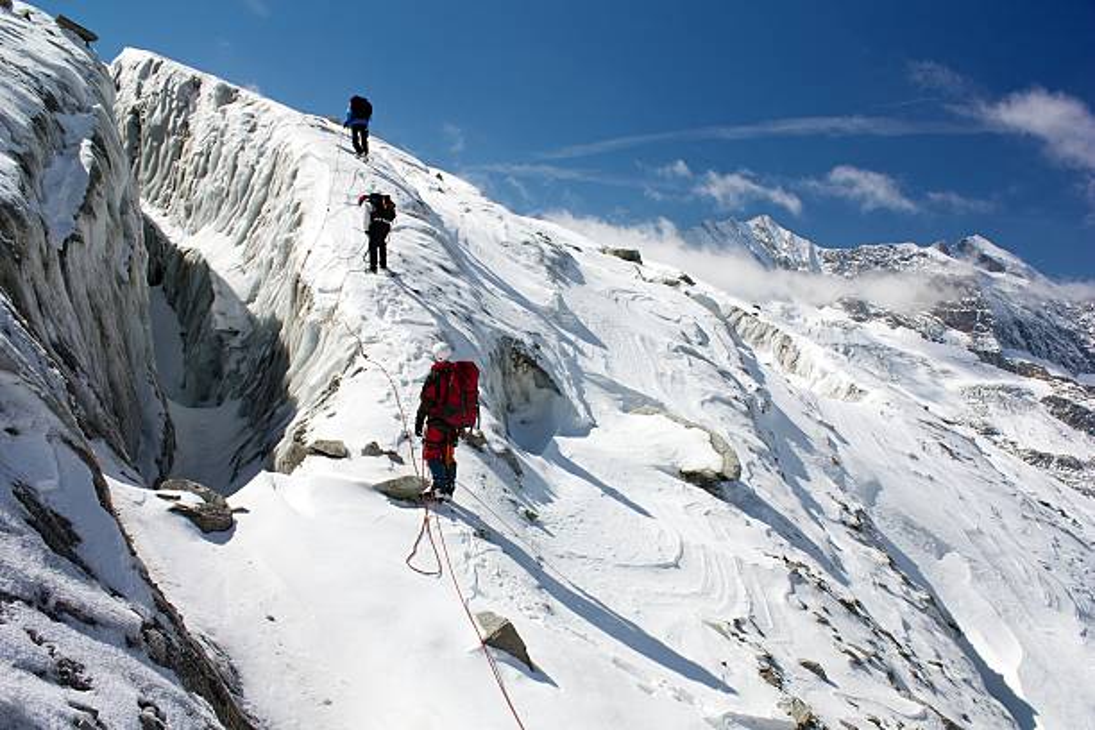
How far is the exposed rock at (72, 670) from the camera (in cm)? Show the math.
Endpoints: (53, 655), (91, 688)
Physical size ≈ 26.8 cm
Size in pixels = √((91 - 53)² + (688 - 655)²) = 50 px
Focal length ≈ 790 px
Depth = focal length × physical size / size in pixels = 790 × 26.8 / 50 = 423.4 cm
